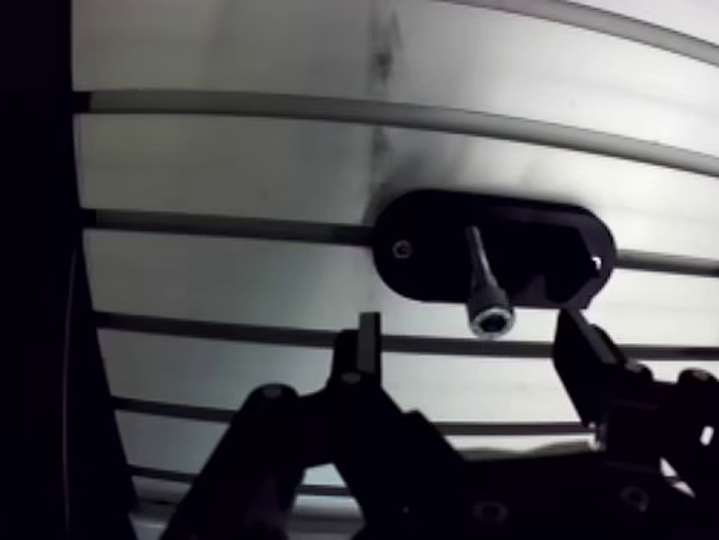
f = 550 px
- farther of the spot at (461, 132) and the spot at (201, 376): The spot at (201, 376)
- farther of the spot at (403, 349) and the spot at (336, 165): The spot at (403, 349)
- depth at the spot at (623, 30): 19 cm
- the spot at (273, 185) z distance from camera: 21 cm
